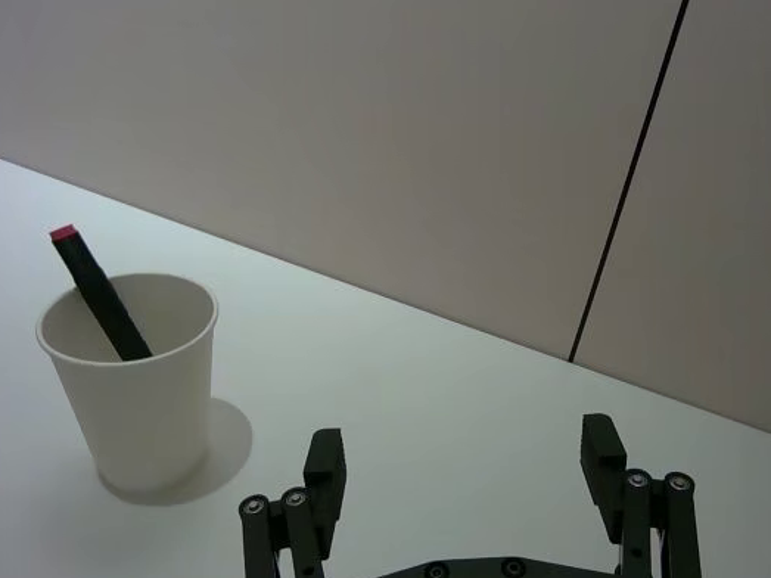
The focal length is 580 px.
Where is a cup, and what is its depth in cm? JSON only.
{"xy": [139, 409], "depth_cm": 31.2}
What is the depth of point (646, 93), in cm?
40.6
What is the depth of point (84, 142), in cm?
62.9
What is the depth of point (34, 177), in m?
0.664
